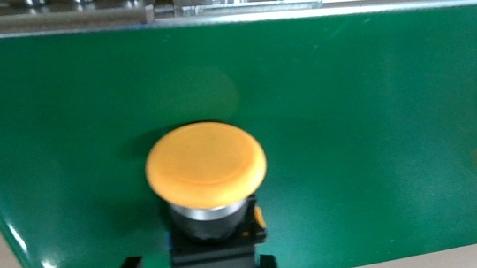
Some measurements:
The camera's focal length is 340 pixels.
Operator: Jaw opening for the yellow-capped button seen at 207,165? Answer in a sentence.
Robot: The span of the yellow-capped button seen at 207,165 from edge to edge is 0.042m.
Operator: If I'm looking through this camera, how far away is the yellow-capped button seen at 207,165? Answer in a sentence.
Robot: From the lens, the yellow-capped button seen at 207,165 is about 0.116m away.
